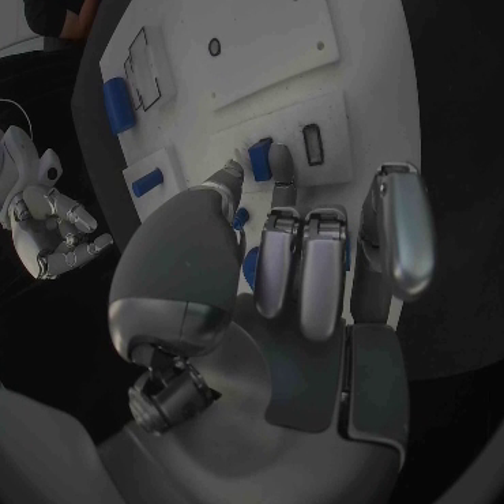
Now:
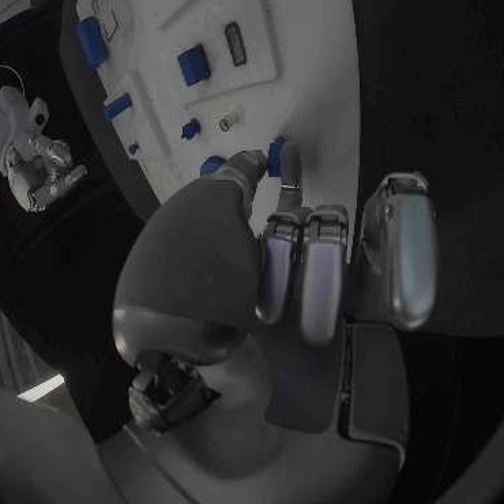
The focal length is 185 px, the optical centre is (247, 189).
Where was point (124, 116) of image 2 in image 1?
[154, 193]
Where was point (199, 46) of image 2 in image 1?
[268, 140]
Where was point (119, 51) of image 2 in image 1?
[151, 121]
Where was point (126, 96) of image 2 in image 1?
[157, 171]
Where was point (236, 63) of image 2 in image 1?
[310, 162]
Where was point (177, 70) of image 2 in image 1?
[235, 159]
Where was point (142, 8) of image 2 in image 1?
[190, 83]
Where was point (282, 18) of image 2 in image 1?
[359, 125]
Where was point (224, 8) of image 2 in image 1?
[304, 108]
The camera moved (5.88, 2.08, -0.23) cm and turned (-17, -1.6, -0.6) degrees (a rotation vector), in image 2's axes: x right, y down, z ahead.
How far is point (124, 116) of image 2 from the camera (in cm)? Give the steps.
Match in image 1: (154, 193)
Lens distortion: too large to triangulate
Depth by eye ≈ 24.5 cm
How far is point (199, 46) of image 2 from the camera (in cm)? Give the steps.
Match in image 1: (268, 140)
Lens distortion: too large to triangulate
Depth by eye ≈ 12.4 cm
